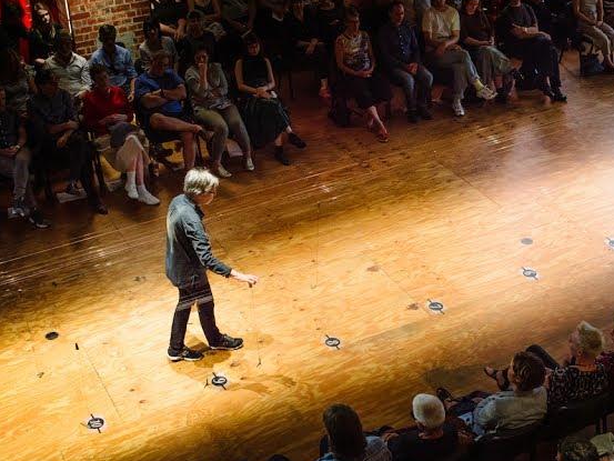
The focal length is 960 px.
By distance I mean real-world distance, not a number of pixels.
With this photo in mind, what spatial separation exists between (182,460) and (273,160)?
3.47 m

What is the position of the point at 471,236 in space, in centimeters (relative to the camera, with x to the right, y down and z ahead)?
(119, 4, 697)

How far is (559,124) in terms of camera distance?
8499mm

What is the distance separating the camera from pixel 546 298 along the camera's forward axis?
6.32 meters

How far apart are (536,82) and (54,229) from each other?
15.3 ft

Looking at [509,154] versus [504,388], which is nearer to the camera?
[504,388]

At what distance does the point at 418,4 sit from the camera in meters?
8.98

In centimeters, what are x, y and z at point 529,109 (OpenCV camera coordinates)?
(204, -111, 883)

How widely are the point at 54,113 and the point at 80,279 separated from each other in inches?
53.6

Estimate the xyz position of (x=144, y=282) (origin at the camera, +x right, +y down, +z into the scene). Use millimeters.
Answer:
(-1112, 358, 6616)

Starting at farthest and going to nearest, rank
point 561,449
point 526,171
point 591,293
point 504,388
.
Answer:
point 526,171 > point 591,293 > point 504,388 > point 561,449

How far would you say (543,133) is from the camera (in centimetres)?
836

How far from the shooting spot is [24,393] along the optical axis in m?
5.66

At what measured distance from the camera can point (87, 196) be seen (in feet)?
24.7

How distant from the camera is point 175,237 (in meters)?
5.47

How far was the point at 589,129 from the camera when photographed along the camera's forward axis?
8.39m

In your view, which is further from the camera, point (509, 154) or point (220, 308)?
point (509, 154)

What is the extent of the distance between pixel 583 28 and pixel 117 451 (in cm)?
649

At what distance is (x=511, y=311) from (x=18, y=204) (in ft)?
12.0

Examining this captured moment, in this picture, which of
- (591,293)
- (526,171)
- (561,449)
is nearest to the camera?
(561,449)

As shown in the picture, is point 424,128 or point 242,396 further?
point 424,128

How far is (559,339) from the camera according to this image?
234 inches

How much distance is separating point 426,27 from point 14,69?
3.60 m
